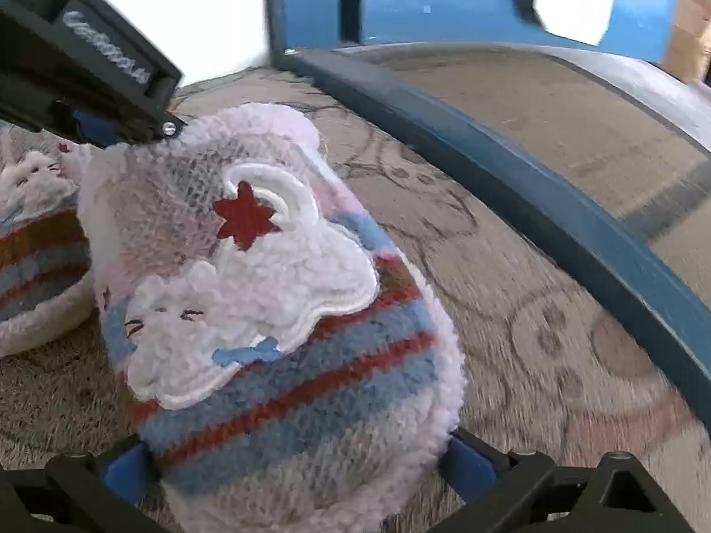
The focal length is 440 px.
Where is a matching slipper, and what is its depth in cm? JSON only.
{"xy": [288, 363], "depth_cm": 10.3}
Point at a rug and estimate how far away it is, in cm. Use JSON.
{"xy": [561, 381], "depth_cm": 15.1}
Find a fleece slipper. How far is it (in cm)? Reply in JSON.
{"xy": [19, 284], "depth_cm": 16.8}
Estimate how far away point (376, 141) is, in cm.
26.5
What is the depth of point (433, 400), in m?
0.11
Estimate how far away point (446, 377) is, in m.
0.11
